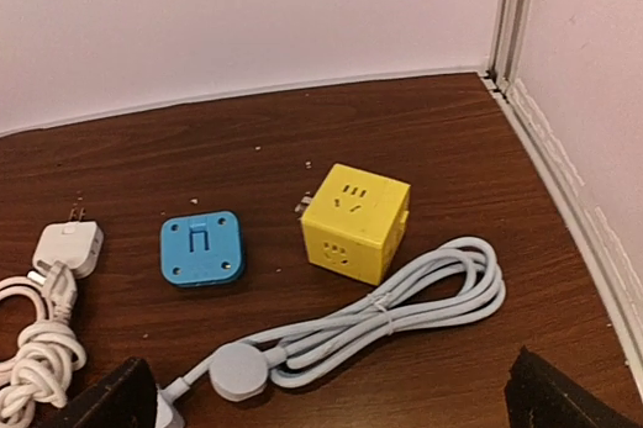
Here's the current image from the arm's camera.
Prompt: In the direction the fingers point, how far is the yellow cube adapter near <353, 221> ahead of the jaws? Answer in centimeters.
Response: roughly 17.3 cm

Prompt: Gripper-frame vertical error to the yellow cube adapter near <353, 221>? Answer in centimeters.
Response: down 5.7 cm

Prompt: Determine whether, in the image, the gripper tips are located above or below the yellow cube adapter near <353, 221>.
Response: below

